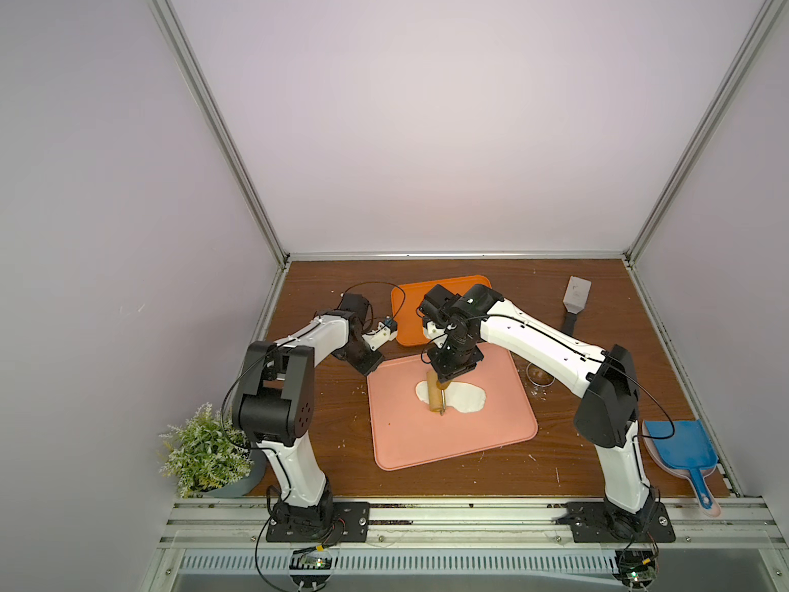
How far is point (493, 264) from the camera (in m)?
1.22
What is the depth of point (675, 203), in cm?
106.5
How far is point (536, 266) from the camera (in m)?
1.22
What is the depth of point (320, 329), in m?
0.64
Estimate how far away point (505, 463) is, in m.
0.82
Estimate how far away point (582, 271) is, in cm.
121.0
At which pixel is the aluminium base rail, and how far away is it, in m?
(232, 534), 0.746 m
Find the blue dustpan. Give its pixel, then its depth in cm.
(691, 454), 82.1 cm
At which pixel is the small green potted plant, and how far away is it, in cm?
(204, 454), 67.5 cm
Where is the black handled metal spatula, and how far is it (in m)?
(575, 299), 1.124 m
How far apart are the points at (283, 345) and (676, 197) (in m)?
1.10
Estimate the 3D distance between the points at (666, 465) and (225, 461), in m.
0.91
